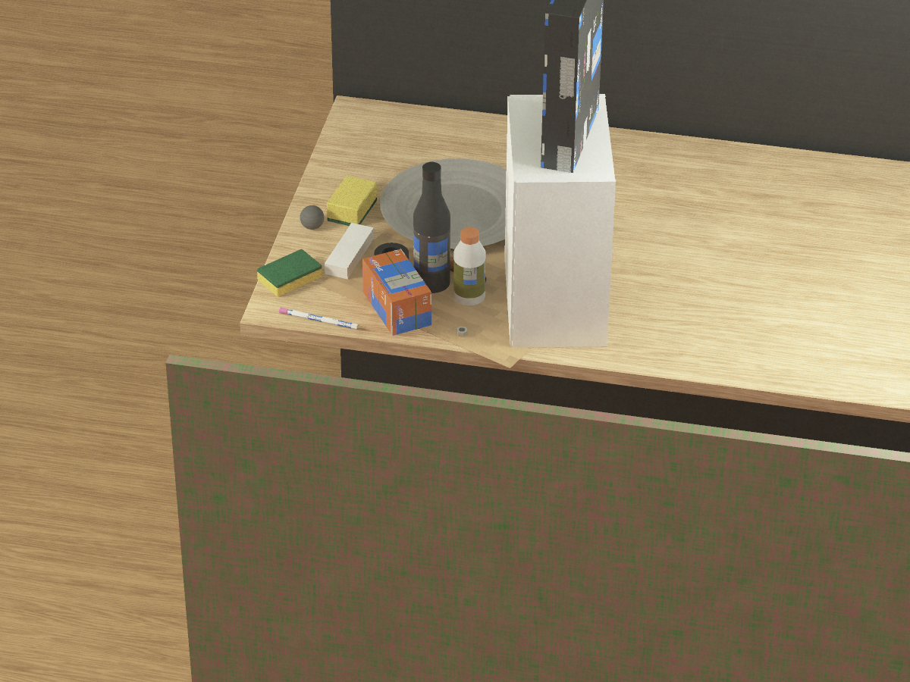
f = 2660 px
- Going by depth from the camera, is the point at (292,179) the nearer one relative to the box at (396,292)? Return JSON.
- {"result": false}
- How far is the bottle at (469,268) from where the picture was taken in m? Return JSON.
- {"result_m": 4.29}
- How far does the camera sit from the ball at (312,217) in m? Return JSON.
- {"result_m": 4.47}
